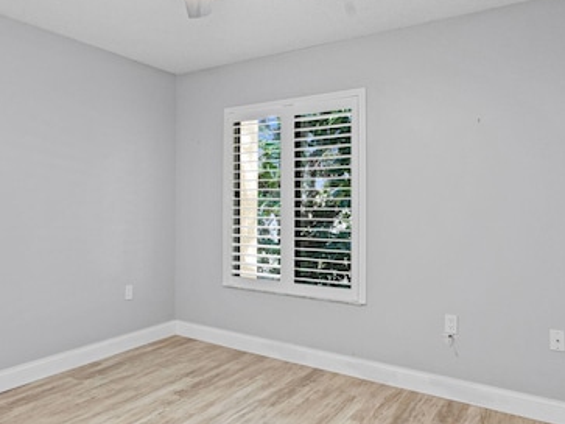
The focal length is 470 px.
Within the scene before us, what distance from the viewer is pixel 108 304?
3756mm

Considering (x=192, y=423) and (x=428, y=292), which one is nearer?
(x=192, y=423)

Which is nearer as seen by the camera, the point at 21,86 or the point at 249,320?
the point at 21,86

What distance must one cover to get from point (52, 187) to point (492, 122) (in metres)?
3.02

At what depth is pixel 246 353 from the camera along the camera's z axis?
3963mm

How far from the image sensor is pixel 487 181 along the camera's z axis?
3.11m

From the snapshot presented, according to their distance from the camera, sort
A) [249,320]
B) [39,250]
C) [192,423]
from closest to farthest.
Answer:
[192,423] < [39,250] < [249,320]

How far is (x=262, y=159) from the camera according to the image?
397 cm

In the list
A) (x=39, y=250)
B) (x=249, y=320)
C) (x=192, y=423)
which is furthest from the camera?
(x=249, y=320)

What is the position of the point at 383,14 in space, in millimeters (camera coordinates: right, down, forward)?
(642, -1280, 3156)

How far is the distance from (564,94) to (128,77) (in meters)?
3.14

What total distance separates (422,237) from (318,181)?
33.9 inches

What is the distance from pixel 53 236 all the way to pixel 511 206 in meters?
3.09

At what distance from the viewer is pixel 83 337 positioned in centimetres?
355

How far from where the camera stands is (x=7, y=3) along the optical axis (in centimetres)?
280

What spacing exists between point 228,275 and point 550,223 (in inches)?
95.0

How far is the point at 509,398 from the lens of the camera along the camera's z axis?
3.01 metres

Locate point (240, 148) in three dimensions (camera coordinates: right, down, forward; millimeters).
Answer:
(-381, -549, 4109)

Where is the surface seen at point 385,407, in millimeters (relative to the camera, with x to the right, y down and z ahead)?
(618, 1204, 3007)

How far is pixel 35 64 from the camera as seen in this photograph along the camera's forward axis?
3179mm

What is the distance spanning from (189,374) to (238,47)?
2.52 metres

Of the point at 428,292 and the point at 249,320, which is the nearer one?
the point at 428,292

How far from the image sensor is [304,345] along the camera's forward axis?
3.77 metres
